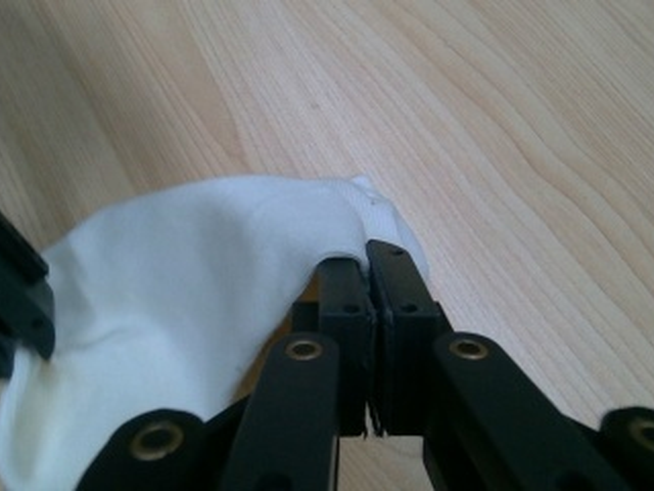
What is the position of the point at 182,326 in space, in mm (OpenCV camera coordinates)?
(-39, 22, 119)

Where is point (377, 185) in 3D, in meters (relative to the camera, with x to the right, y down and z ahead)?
(0.019, -0.023, 0.171)

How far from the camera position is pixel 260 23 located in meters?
0.19

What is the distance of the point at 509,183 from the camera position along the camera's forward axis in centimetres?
18.2

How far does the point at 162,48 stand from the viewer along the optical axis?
176 mm

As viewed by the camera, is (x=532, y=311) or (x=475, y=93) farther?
(x=475, y=93)

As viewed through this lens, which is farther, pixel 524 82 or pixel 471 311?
pixel 524 82

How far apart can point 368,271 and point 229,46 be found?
131 mm

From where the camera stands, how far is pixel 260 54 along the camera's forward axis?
183mm

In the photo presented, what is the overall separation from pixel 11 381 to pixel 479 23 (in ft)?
0.76

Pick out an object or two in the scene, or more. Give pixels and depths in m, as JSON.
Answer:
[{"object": "sock", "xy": [201, 297], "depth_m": 0.118}]

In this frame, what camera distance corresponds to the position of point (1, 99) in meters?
0.16

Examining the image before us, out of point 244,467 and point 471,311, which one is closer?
point 244,467

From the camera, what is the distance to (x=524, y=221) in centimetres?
17.7

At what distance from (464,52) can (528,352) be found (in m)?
0.14

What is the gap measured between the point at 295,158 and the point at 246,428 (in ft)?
0.42

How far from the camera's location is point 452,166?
0.18m

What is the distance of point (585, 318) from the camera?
0.17 meters
